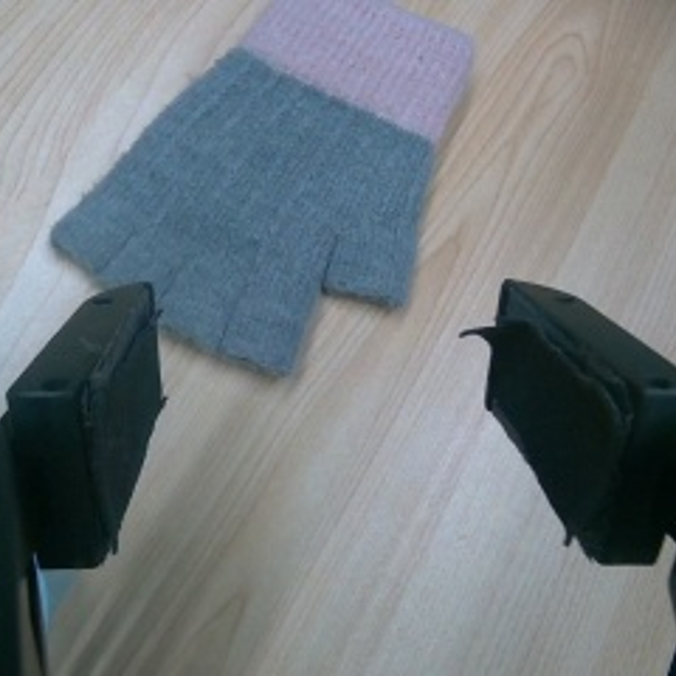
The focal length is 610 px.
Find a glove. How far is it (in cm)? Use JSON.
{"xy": [252, 209], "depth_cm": 21.0}
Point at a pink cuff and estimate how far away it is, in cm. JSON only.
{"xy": [387, 60], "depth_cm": 22.7}
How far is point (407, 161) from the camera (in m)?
0.22
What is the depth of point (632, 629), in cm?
18.9
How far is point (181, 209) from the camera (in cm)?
20.9
